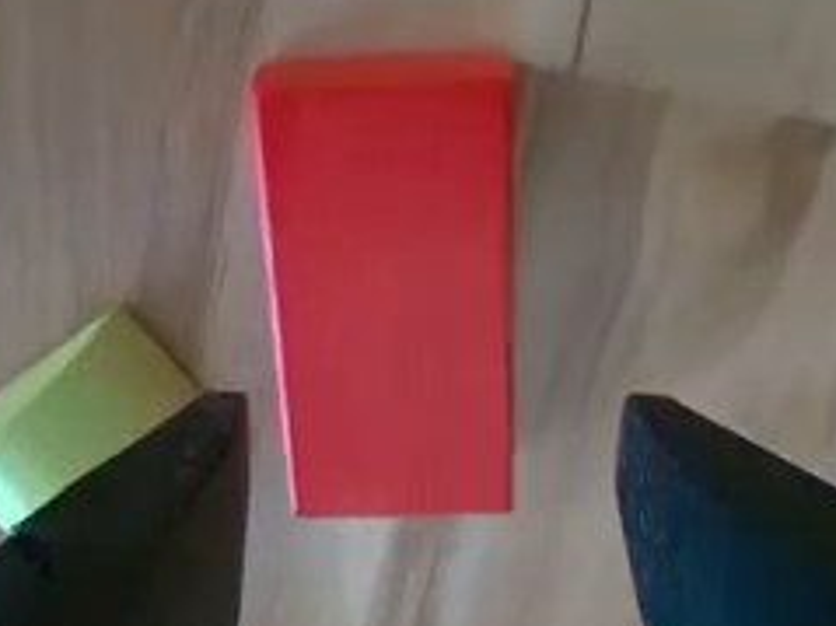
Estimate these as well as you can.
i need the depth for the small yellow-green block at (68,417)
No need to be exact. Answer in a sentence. The small yellow-green block at (68,417) sits about 152 mm away.
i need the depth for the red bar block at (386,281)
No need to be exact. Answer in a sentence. The red bar block at (386,281) sits about 138 mm away.
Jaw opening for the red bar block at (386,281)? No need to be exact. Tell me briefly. Around 30 mm, I'd say.
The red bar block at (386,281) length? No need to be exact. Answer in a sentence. That's around 61 mm.
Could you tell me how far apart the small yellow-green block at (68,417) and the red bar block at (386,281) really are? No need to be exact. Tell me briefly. ~48 mm
